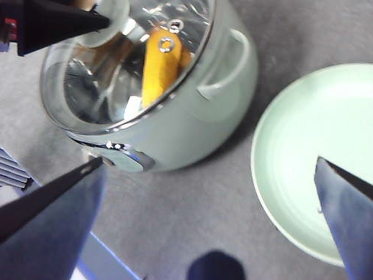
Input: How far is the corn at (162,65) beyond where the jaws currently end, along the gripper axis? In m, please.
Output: 0.283 m.
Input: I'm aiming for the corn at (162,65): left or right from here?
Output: Left.
